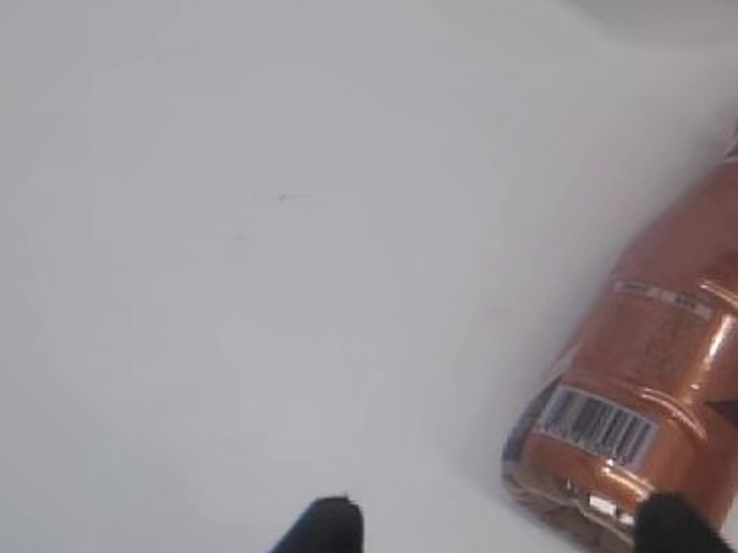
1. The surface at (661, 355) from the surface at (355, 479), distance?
9.7 centimeters
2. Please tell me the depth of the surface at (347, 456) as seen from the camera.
28.5 centimeters
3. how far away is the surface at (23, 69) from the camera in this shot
33.3 centimeters
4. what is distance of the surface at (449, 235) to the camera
30.8 centimeters
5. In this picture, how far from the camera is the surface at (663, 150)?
31.6 centimeters
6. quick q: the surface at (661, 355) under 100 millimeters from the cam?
no
